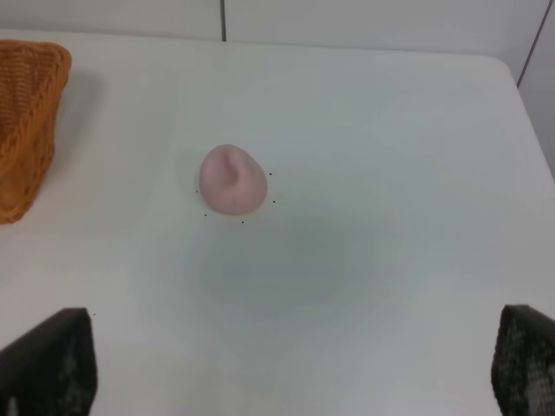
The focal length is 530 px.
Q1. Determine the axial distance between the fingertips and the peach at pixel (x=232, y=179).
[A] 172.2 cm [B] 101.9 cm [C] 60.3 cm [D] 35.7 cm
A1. D

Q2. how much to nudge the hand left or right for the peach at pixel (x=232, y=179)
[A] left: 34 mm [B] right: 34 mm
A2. A

